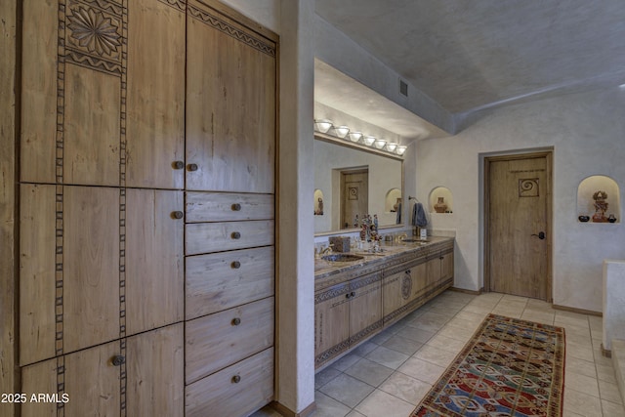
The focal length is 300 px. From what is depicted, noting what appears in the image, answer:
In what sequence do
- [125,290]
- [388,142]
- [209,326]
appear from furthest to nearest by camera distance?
1. [388,142]
2. [209,326]
3. [125,290]

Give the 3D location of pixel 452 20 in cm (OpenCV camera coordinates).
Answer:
(113, -151, 240)

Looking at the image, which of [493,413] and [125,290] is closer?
[125,290]

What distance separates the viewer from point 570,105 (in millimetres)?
3984

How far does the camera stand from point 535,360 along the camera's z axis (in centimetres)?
272

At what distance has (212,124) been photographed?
5.49 feet

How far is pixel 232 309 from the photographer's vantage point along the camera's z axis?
1.77 m

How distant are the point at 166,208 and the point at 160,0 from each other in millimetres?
1017

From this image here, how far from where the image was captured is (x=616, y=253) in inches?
147

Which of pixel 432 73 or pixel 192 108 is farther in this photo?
pixel 432 73

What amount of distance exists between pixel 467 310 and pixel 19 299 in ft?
14.7

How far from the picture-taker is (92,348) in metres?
1.26

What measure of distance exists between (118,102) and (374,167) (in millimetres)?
3491

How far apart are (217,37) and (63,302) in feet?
4.93

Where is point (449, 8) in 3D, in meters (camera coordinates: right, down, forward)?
(1.04, -1.52, 2.25)

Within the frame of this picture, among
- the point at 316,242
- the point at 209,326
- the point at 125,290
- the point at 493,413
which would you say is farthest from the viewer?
the point at 316,242

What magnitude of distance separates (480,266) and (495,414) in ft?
10.6

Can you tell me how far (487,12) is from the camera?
2.30 metres

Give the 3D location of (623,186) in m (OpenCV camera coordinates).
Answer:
(3.81, -0.27, 3.64)

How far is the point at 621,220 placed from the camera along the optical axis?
3.68 m

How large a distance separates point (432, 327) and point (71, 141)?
369cm

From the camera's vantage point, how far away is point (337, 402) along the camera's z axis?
84.7 inches

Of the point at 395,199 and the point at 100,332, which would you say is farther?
the point at 395,199
